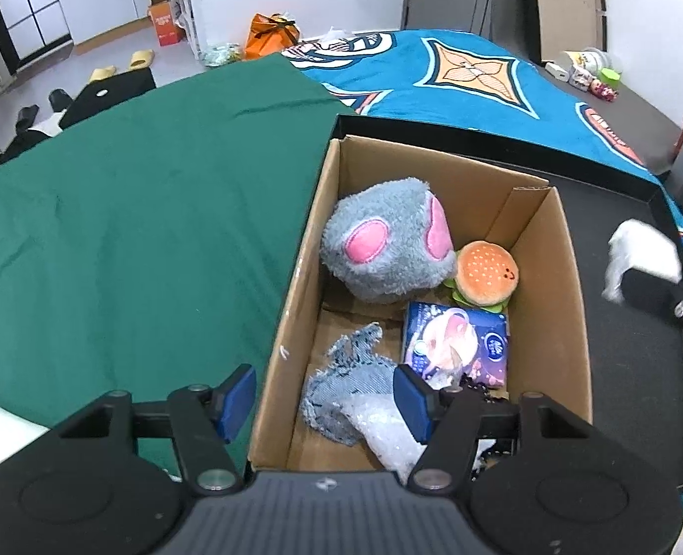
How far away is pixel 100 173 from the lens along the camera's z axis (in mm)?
366

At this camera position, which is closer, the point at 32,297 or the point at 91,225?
the point at 32,297

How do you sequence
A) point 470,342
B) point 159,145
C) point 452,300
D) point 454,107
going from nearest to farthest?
1. point 470,342
2. point 452,300
3. point 159,145
4. point 454,107

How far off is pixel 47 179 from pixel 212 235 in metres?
0.298

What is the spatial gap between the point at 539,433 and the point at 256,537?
63 millimetres

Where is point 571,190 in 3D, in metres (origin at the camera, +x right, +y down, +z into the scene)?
(0.256, -0.097, 0.343)

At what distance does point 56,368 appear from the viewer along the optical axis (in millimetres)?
238

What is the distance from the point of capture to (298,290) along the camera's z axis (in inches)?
6.45

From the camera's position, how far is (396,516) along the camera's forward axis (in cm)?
5.0

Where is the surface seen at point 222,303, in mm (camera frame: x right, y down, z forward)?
(-92, 20, 276)

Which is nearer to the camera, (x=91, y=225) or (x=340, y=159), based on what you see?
(x=340, y=159)

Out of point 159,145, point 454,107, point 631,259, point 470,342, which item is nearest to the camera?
point 631,259

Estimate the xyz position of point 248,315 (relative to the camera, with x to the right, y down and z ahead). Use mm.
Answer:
(-70, 29, 271)

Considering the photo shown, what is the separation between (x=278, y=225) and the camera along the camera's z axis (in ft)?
1.049

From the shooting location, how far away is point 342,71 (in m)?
0.470

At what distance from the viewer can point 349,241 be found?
0.191 meters

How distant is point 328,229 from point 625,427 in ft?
0.935

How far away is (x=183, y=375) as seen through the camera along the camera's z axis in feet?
0.798

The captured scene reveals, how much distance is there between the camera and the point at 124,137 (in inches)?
15.75

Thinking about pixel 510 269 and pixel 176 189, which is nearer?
pixel 510 269

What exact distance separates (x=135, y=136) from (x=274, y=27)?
0.982 meters

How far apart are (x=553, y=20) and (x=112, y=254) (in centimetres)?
91.7

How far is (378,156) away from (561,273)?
5.27 inches
